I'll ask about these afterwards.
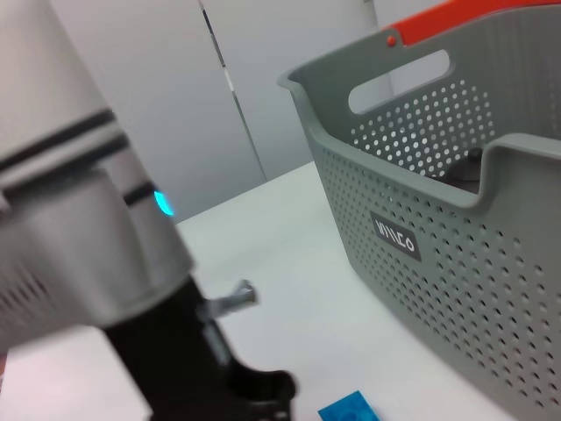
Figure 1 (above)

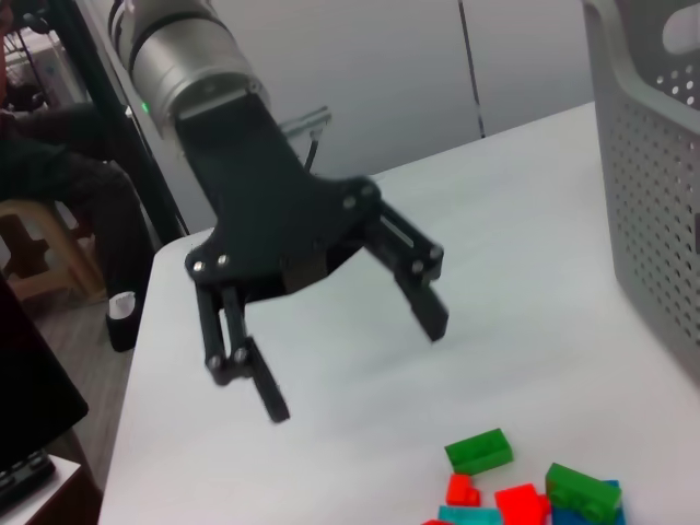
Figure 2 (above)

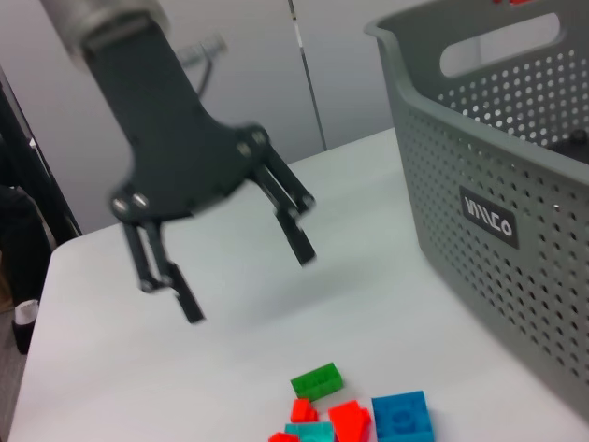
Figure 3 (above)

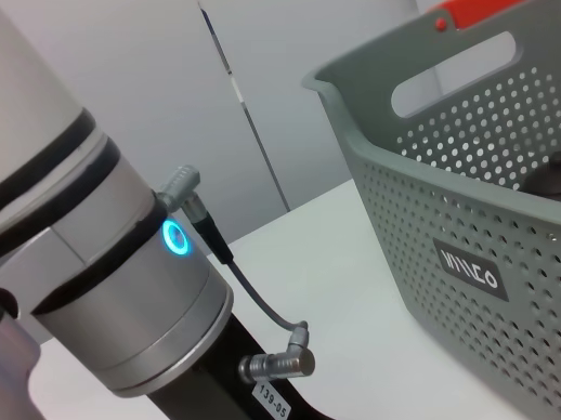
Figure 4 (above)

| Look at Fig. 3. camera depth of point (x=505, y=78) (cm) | 47 |
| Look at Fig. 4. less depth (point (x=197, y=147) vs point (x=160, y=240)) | point (x=160, y=240) |
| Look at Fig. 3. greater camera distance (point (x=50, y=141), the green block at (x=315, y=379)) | point (x=50, y=141) |
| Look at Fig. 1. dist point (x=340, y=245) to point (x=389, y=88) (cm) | 39 |
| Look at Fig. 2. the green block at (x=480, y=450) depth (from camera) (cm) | 34 |
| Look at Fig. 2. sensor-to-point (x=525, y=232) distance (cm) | 51 |
